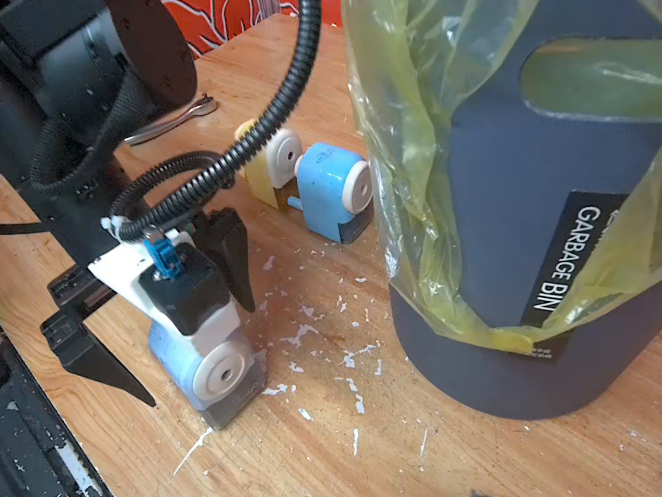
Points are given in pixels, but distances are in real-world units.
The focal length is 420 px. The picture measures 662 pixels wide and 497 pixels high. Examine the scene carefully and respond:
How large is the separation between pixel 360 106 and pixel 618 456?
0.285 m

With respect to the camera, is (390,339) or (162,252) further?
(390,339)

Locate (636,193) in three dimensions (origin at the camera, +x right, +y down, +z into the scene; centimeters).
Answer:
(9.9, -1.6, 14.0)

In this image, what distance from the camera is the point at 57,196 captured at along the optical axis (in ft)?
0.755

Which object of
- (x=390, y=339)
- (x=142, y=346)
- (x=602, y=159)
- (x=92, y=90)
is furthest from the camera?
(x=142, y=346)

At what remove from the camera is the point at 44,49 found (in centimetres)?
19.8

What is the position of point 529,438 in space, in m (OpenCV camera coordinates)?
(0.145, 0.131, 0.305)

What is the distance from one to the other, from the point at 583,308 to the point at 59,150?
0.266m

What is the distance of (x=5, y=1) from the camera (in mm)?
223

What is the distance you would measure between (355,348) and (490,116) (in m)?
0.255

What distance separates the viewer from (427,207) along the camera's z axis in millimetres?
199

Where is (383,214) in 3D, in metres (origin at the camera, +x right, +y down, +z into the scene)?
(0.026, -0.015, 0.217)

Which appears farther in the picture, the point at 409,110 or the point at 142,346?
the point at 142,346

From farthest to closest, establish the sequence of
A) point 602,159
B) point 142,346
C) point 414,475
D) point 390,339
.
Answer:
point 142,346, point 390,339, point 414,475, point 602,159

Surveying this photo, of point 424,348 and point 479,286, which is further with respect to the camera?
point 424,348

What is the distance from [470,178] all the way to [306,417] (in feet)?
0.764

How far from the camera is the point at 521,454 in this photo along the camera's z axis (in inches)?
11.75

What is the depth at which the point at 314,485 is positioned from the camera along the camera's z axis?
0.300 metres

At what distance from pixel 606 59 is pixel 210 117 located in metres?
0.631

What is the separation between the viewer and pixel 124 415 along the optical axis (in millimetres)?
355

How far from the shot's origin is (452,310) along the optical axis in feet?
0.707

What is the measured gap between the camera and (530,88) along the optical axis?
143 mm

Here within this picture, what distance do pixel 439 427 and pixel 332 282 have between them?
16.6 centimetres
